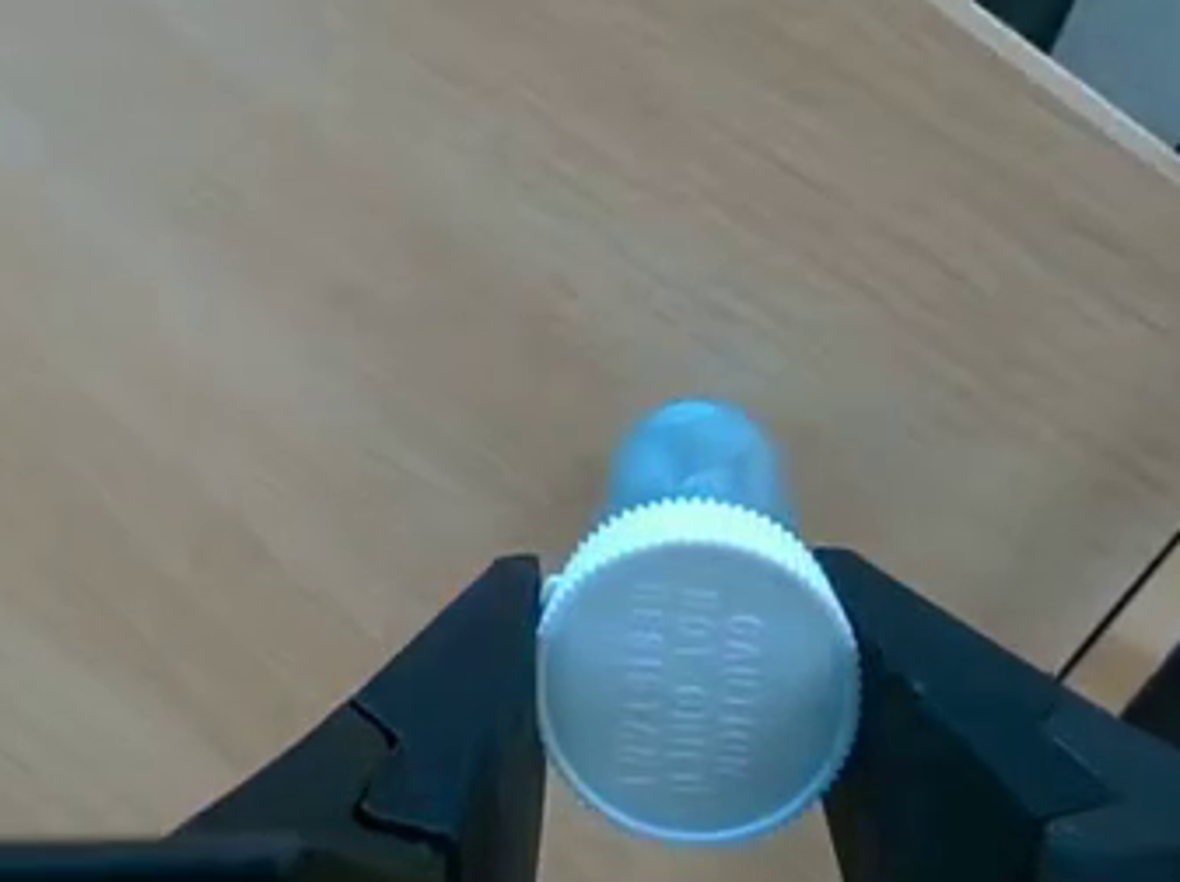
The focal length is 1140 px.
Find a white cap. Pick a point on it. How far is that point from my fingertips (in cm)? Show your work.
Where the fingertips would meet: pixel (682, 598), depth ~ 10.9 cm
White cap: pixel (695, 666), depth ~ 8.5 cm
Ahead = object depth - fingertip depth = 8.5 - 10.9 = -2.4 cm
Right of the fingertips ~ -0.1 cm
Down from the fingertips ~ 0.1 cm
Total distance = sqrt(ahead**2 + right**2 + down**2) = sqrt((-2.4)**2 + (-0.1)**2 + 0.1**2) = 2.4 cm
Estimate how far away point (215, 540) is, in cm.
16.6
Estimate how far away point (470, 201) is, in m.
0.160
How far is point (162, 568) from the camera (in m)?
0.165
